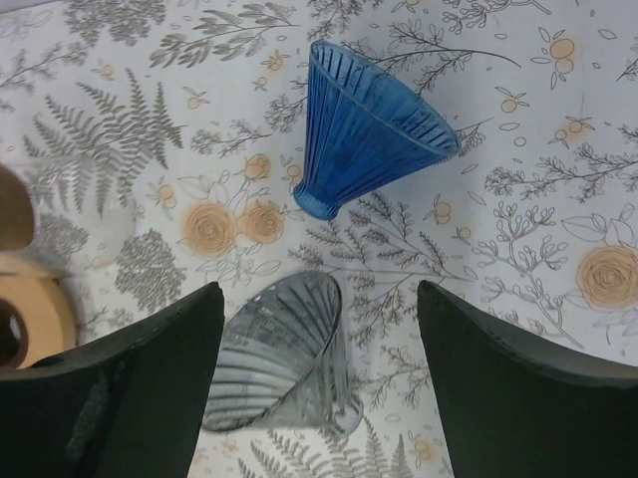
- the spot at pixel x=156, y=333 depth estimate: 94 millimetres.
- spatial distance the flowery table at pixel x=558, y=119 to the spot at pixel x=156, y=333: 247 millimetres.
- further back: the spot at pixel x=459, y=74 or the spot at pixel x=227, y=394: The spot at pixel x=227, y=394.
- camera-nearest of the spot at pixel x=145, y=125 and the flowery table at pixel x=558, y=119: The flowery table at pixel x=558, y=119.
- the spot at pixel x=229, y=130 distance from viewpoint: 271 millimetres.
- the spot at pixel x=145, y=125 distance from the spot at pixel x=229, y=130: 66 millimetres.
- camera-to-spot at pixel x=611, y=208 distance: 231 millimetres.
